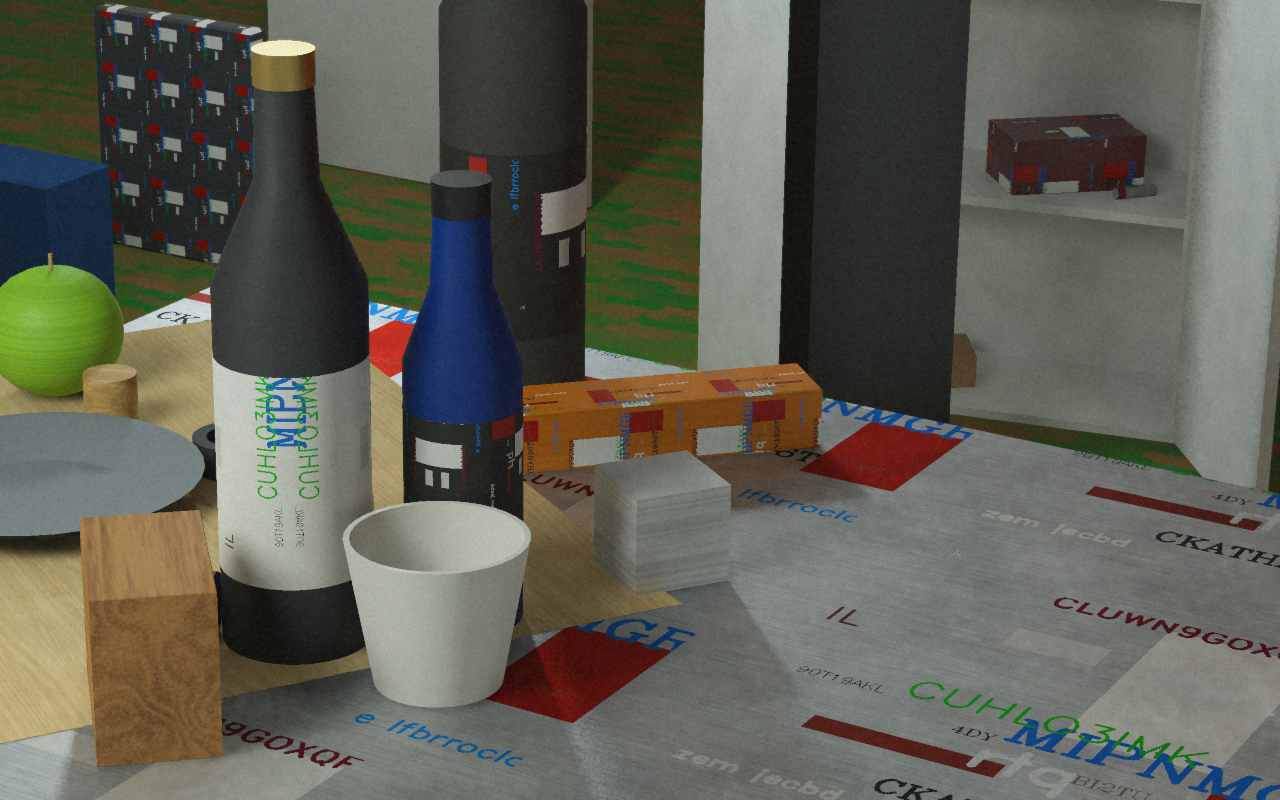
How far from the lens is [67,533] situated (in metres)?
1.684

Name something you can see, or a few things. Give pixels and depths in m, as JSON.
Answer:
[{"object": "cylinder", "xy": [111, 390], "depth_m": 1.819}, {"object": "cube", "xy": [661, 522], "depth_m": 1.621}]

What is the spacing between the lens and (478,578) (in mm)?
1473

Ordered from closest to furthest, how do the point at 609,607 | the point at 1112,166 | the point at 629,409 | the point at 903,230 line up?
the point at 609,607
the point at 629,409
the point at 903,230
the point at 1112,166

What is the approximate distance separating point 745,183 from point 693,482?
1.895 metres

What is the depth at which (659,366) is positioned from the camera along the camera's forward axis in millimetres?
1959

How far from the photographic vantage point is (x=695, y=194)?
444.0cm

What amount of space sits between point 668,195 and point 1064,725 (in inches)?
117.13

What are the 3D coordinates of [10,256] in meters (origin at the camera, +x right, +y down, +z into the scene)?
(-0.758, -0.173, 3.787)

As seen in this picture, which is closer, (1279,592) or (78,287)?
(1279,592)

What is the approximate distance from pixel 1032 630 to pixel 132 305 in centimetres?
251.2

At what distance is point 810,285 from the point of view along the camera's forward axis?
293.5cm

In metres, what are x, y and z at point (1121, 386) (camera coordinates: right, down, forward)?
(0.566, -0.016, 3.696)

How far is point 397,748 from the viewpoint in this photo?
1464 mm

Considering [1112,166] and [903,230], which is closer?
[903,230]

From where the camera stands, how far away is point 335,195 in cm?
441.2

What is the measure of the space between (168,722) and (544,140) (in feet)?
1.719

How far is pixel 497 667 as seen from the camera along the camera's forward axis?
1.512 m
